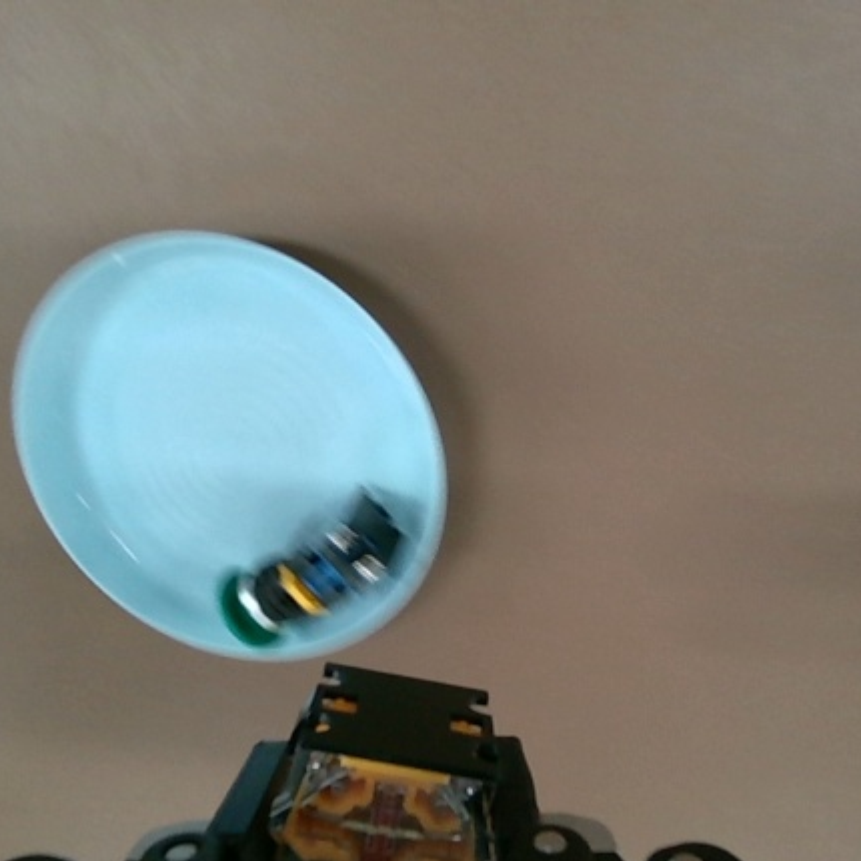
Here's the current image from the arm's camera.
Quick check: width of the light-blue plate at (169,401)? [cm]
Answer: I'd put it at 18.8 cm.
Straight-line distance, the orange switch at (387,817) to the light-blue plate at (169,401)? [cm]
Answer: Around 24.7 cm, point to point.
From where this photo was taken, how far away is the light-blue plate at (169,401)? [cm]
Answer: I'd estimate 32.9 cm.
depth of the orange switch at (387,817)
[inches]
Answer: Depth: 4.9 in.
